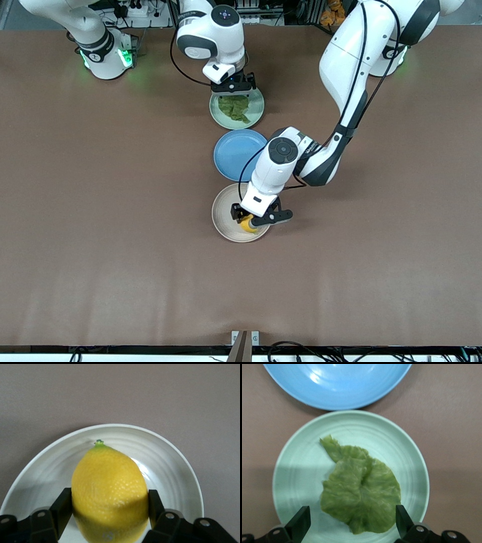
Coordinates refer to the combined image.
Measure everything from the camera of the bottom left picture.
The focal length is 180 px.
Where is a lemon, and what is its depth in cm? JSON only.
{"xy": [110, 493], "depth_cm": 12.4}
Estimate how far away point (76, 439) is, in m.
0.158
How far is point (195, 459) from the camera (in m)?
0.206
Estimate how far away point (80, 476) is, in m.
0.136
